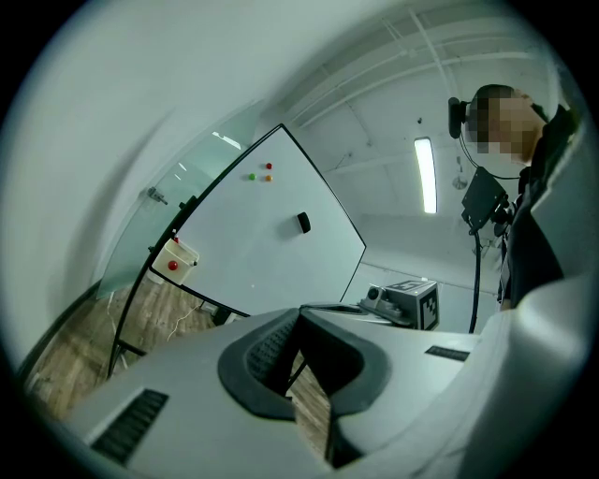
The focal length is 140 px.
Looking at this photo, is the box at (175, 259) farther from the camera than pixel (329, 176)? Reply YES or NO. NO.
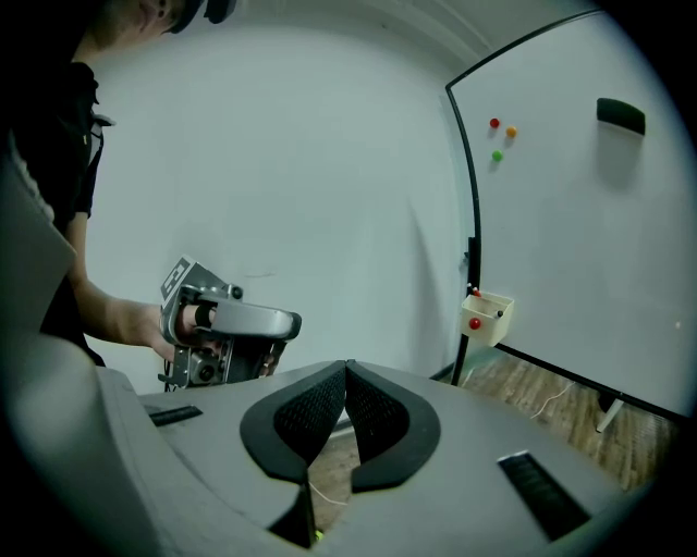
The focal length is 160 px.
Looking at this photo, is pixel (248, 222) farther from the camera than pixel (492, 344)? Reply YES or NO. YES.
